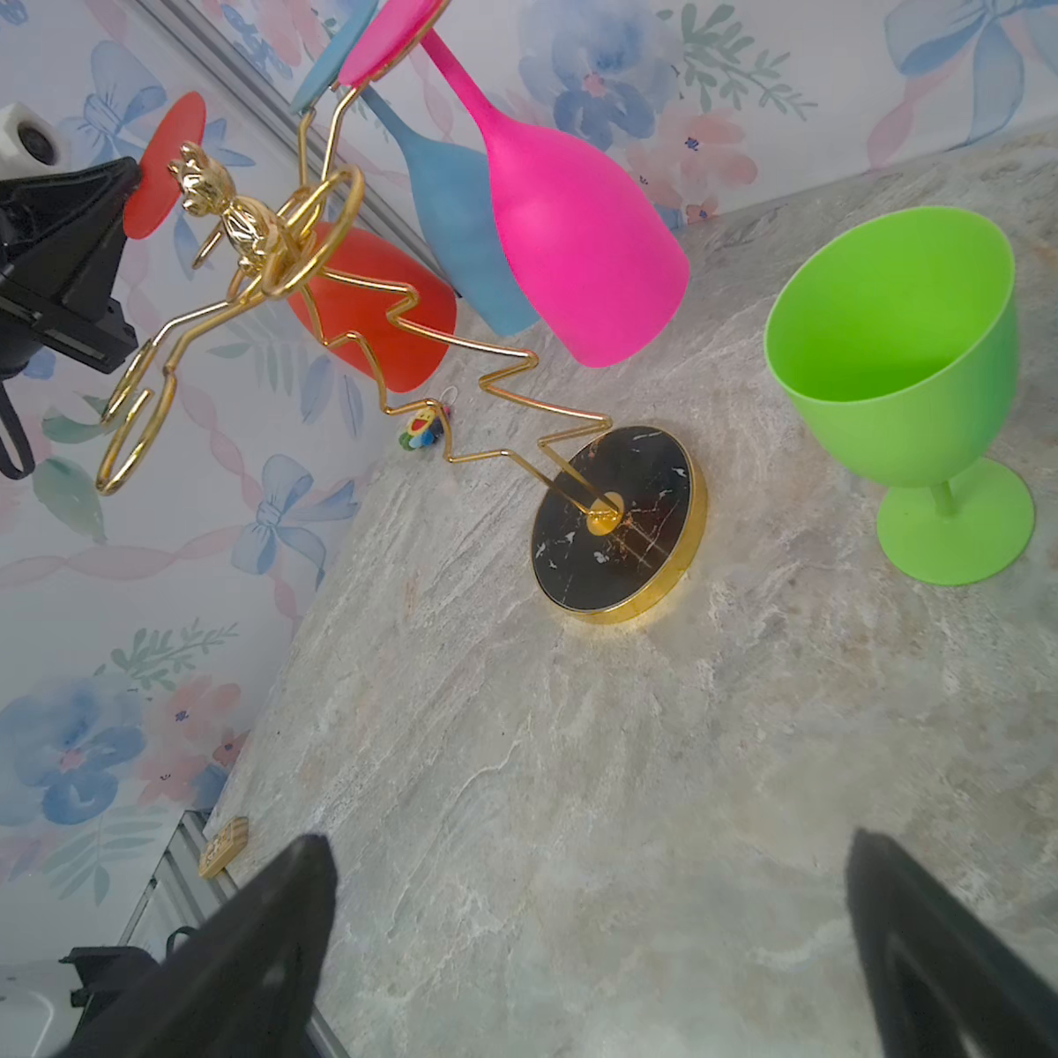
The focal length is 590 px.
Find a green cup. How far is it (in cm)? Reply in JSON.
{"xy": [890, 332], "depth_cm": 25.9}
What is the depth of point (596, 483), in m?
0.487
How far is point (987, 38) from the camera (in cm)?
39.1
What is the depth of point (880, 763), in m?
0.302
